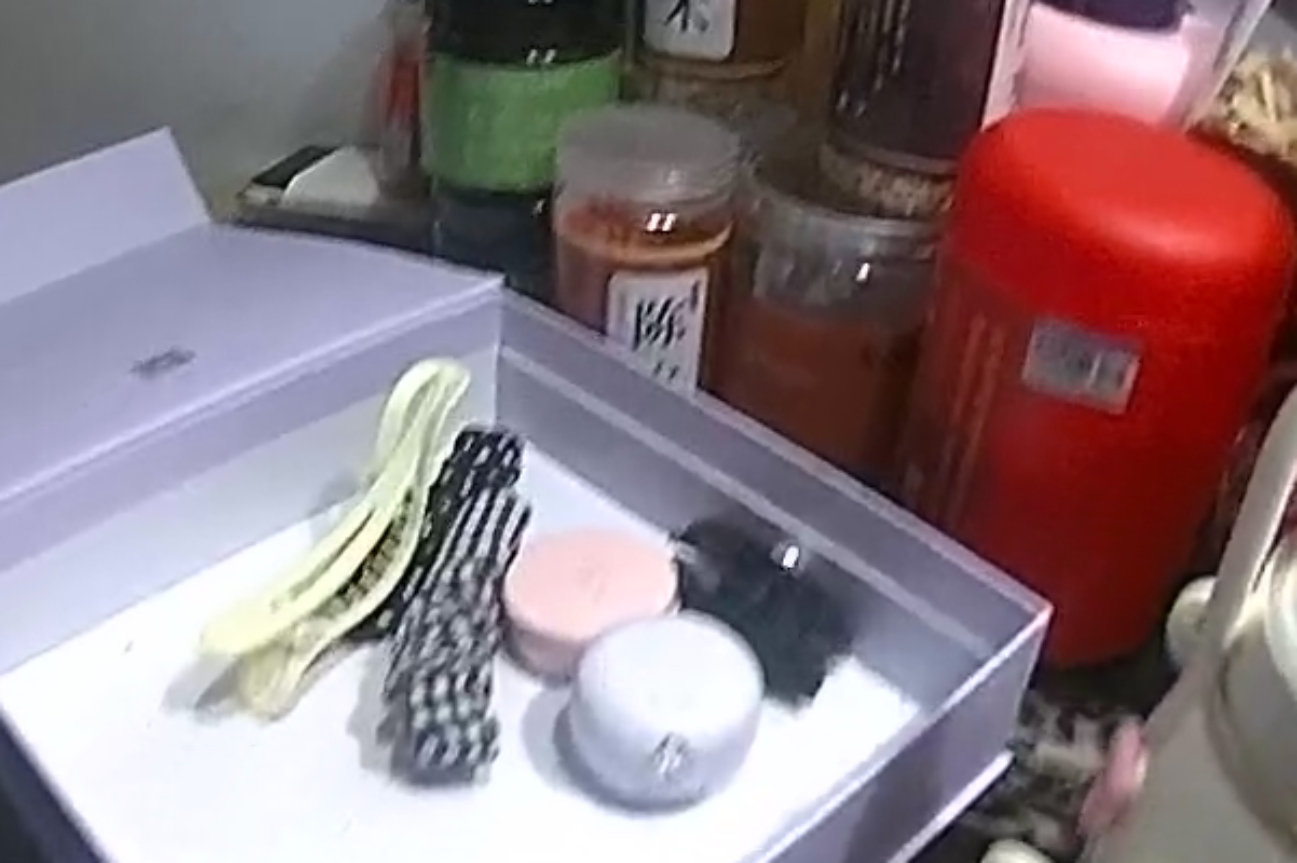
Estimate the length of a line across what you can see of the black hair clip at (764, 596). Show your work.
Physical span ≈ 6.0 cm
Edge pixels: (694, 523), (831, 667)
Span in pixels = √((831 - 694)² + (667 - 523)²) = 199 px
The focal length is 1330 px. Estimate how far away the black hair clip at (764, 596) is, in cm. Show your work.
Distance = focal length × physical span / span in pixels = 1330 × 6.0 / 199 = 40.1 cm
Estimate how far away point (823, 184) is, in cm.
40.4
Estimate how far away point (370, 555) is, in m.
0.38
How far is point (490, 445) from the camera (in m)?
0.44
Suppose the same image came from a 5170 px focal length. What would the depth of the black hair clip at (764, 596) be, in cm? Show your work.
Distance = focal length × physical span / span in pixels = 5170 × 6.0 / 199 = 155.9 cm
